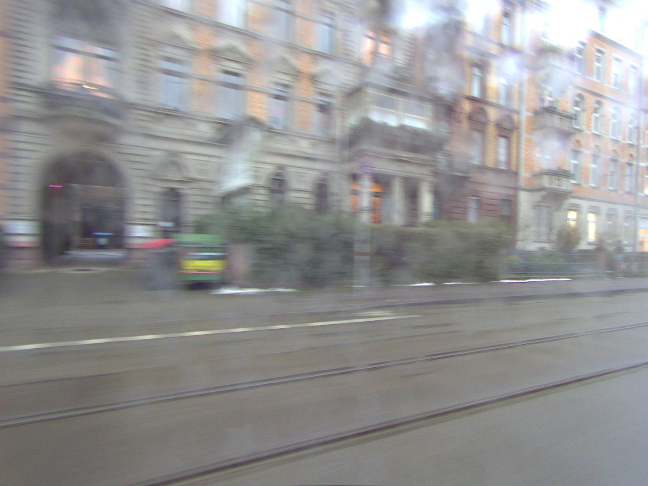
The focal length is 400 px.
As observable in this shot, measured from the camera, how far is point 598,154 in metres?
29.4

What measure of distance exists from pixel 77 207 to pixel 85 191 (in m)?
1.75

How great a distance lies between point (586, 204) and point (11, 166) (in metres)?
33.5

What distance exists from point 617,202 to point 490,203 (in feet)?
49.0

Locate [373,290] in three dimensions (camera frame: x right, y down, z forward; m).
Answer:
(1.33, 1.23, 10.60)

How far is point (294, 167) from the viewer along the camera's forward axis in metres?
18.1

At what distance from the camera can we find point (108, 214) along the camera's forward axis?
1565 inches

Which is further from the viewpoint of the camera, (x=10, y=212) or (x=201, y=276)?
(x=10, y=212)

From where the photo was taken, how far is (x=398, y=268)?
13.5m

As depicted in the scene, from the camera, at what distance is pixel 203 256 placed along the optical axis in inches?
420

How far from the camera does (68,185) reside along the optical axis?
2567 cm

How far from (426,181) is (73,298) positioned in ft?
49.8

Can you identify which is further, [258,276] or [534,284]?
[534,284]

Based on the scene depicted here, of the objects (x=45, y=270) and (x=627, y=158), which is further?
(x=627, y=158)

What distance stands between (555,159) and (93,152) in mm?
27256

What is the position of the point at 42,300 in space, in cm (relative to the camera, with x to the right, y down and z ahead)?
(-540, 107, 790)

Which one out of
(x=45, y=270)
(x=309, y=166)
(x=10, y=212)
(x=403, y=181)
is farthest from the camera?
(x=403, y=181)

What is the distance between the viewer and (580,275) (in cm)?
1796

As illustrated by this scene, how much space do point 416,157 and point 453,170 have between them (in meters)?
4.35

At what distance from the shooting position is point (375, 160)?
57.9 ft

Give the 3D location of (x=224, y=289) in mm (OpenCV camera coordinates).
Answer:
(-2539, 1158, 10366)

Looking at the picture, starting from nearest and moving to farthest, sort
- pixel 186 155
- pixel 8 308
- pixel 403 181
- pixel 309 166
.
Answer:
pixel 8 308 → pixel 186 155 → pixel 309 166 → pixel 403 181

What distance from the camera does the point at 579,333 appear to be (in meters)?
6.66
